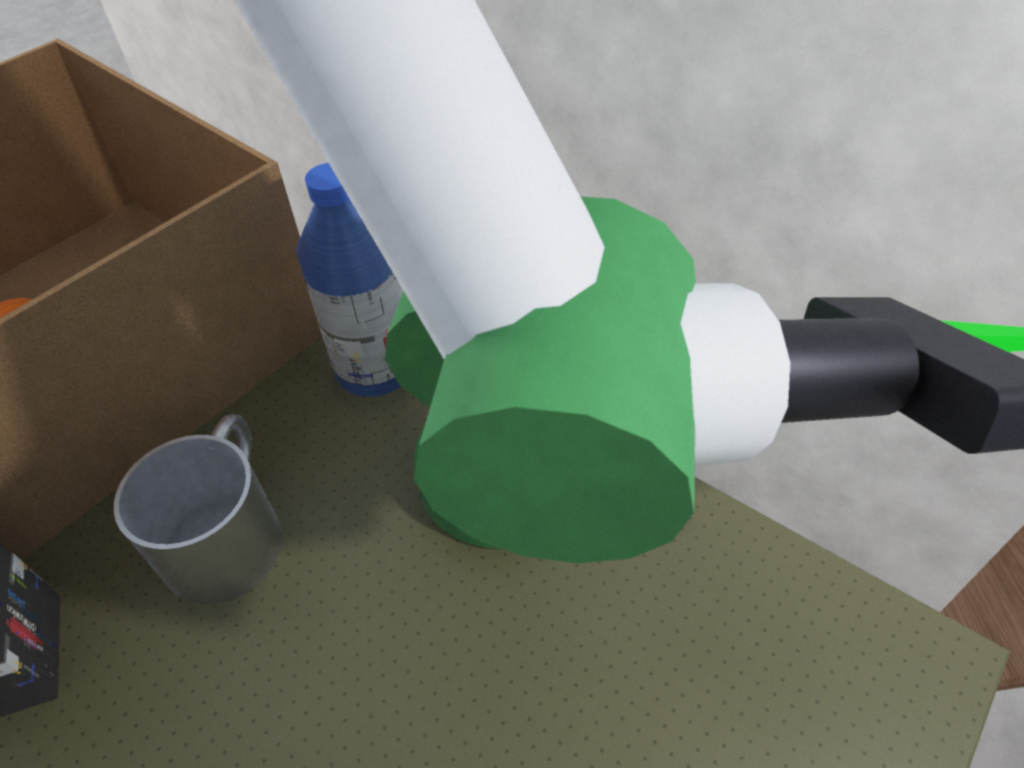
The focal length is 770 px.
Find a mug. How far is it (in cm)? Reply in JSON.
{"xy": [192, 505], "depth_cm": 54.9}
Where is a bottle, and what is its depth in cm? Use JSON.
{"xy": [348, 287], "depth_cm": 53.0}
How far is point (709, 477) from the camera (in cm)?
90.2
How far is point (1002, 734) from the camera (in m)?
1.27
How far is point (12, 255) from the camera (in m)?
0.72
